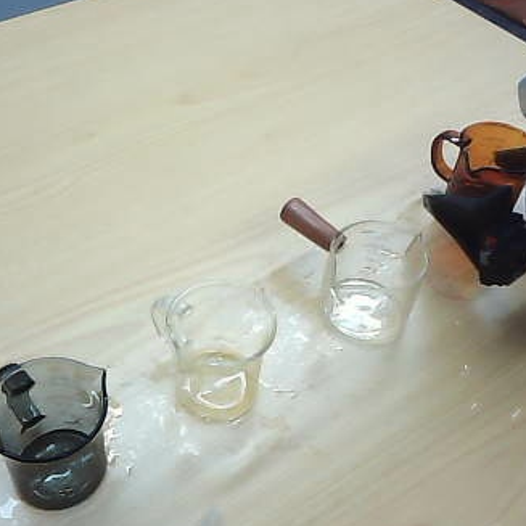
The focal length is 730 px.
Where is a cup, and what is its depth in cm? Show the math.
Pixel: (217, 327)
Edges: (176, 364), (275, 334)
Size in the image = √((275 - 176)² + (364 - 334)²) = 103 px
Physical size ≈ 6.5 cm
Depth = focal length · physical size / size in the image = 730 · 6.5 / 103 = 46.1 cm
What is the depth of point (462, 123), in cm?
63.4
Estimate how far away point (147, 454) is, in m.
0.41
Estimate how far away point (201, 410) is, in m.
0.42
